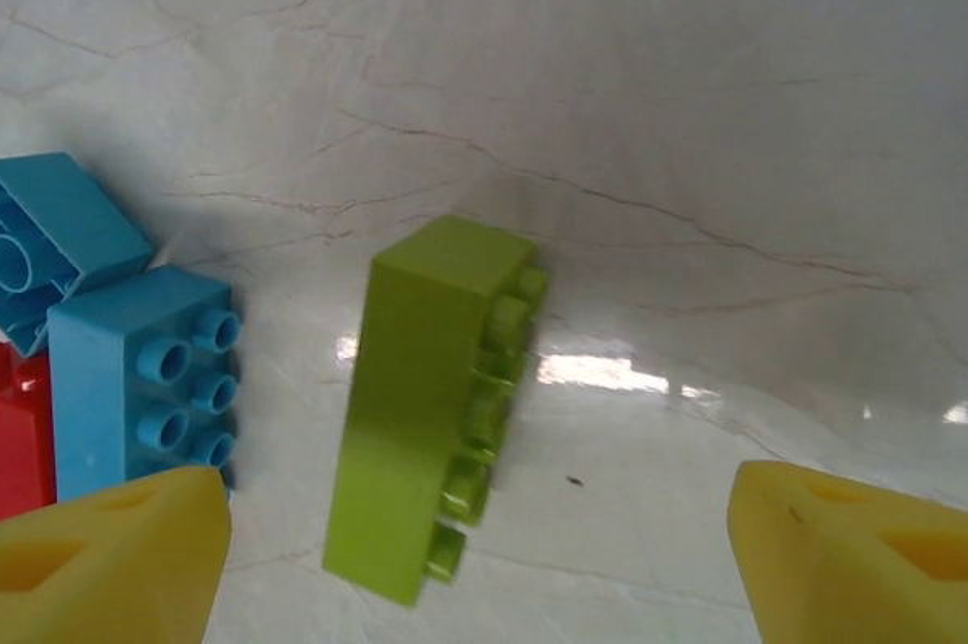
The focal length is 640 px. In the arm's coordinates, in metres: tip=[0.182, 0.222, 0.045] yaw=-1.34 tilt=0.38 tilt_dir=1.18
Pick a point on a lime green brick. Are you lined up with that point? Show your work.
Lime green brick: at (433, 409)
Spot straight below the gripper: (535, 386)
Offset right in the picture ≈ -0.009 m
Offset up in the picture ≈ 0.009 m, ignoring height (the point only appears below the landing spot because of the viewpoint)
Picture right, in the arm's axes = (cos(yaw), sin(yaw)) = (cos(-1.34), sin(-1.34)) = (0.229, -0.973)
Picture up, in the arm's axes = (-sin(yaw), cos(yaw)) = (0.973, 0.229)
Move = offset right × picture right + offset up × picture up = -0.009 × (0.229, -0.973) + 0.009 × (0.973, 0.229) = (0.007, 0.011) m
New position = tip + move = (0.182, 0.222) + (0.007, 0.011) = (0.189, 0.233) m
Length of the move = √(0.007² + 0.011²) = 0.013 m
Lined up (within 0.02 m)? 0.013 < 0.02, so yes
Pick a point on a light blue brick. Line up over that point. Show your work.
Light blue brick: at (148, 376)
Spot straight below the gripper: (535, 386)
Offset right in the picture ≈ -0.071 m
Offset up in the picture ≈ 0.005 m
Picture right, in the arm's axes = (cos(yaw), sin(yaw)) = (cos(-1.34), sin(-1.34)) = (0.229, -0.973)
Picture up, in the arm's axes = (-sin(yaw), cos(yaw)) = (0.973, 0.229)
Move = offset right × picture right + offset up × picture up = -0.071 × (0.229, -0.973) + 0.005 × (0.973, 0.229) = (-0.011, 0.070) m
New position = tip + move = (0.182, 0.222) + (-0.011, 0.070) = (0.171, 0.292) m
Length of the move = √((-0.011)² + 0.070²) = 0.071 m
Lined up before the move (within 0.02 m)? 0.071 ≥ 0.02, so no
